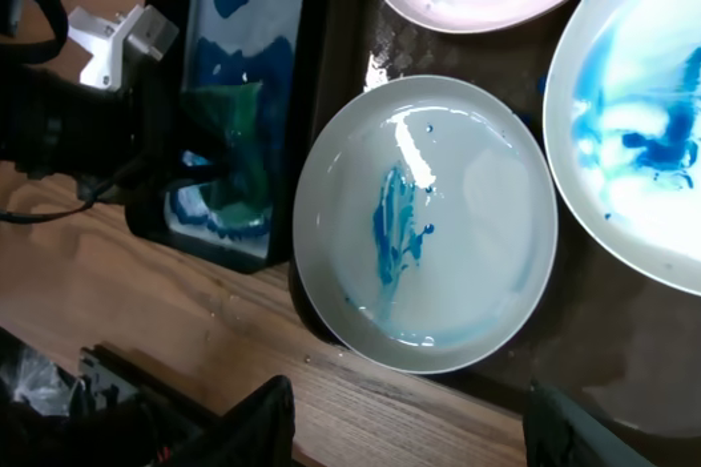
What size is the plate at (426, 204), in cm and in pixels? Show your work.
Real span ≈ 18.2 cm
Edge pixels: (425, 76), (425, 373)
Span in pixels = 373 − 76 = 297 px
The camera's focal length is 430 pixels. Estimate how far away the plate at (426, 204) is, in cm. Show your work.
Distance from the camera = focal length × real span / span in pixels = 430 × 18.2 / 297 = 26.4 cm
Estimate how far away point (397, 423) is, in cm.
30.1
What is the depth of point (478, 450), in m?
0.272
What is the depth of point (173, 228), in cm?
38.1
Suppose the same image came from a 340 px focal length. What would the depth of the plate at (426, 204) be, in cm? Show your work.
Distance from the camera = focal length × real span / span in pixels = 340 × 18.2 / 297 = 20.8 cm
